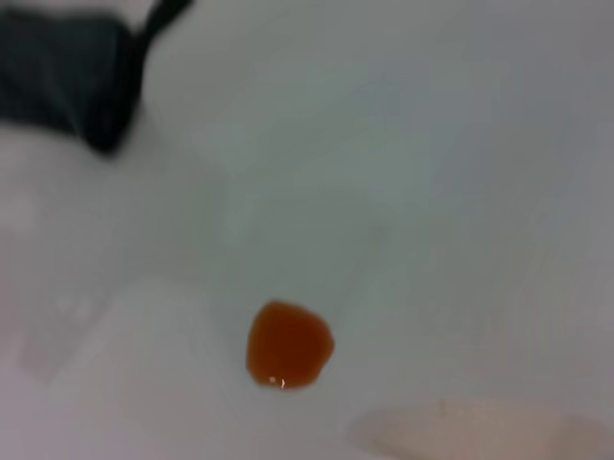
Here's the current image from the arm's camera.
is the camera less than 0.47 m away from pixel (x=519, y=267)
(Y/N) Y
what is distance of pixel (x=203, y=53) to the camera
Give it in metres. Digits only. 0.355
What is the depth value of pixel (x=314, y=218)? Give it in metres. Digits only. 0.301
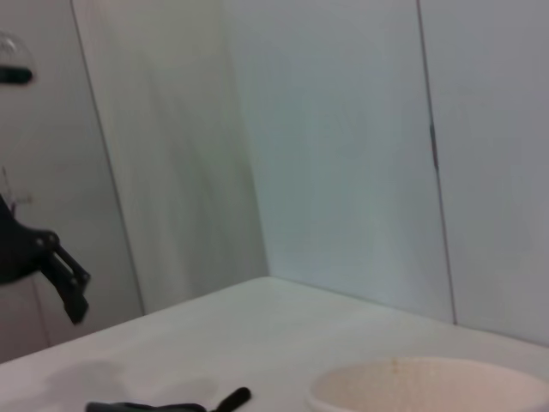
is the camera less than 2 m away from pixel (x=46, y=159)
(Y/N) Y
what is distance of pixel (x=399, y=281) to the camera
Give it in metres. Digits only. 0.630
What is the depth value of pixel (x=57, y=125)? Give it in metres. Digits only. 1.328
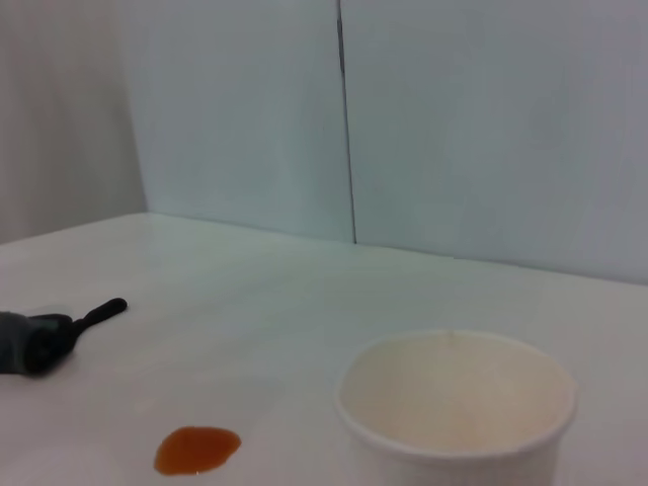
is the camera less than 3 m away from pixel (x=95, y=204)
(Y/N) Y
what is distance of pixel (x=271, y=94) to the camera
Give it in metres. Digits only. 0.653
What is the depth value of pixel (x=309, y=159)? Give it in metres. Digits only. 0.643
